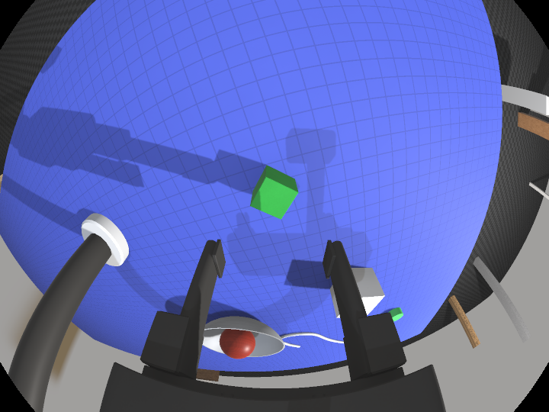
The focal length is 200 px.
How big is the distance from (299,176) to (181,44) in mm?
167

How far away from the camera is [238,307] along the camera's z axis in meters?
0.299

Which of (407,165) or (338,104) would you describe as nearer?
(338,104)

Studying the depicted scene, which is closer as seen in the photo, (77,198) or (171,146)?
(171,146)

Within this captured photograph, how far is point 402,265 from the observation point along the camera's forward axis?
257mm

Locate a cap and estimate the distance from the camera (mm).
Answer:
[396,313], 320 mm

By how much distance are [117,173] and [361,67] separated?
27.3 cm

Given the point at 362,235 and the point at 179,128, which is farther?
the point at 362,235

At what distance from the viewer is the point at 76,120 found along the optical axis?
0.135 meters

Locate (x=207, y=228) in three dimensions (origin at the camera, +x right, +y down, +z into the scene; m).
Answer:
(-0.076, 0.025, 0.212)

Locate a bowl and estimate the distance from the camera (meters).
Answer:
[244, 323], 0.269 meters

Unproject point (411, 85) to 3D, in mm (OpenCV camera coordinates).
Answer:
(132, -116, 132)

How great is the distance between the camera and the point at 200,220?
20.6 centimetres

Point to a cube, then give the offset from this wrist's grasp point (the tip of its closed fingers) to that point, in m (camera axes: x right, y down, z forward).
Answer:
(274, 192), offset (0.000, -0.044, 0.019)

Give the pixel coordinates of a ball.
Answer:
[237, 343]

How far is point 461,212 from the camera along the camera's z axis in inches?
8.19

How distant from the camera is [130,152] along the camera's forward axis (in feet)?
0.535

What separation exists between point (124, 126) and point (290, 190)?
0.181 meters

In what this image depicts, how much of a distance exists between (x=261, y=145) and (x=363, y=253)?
0.615 ft

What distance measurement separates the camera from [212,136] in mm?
162

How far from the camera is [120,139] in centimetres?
15.5
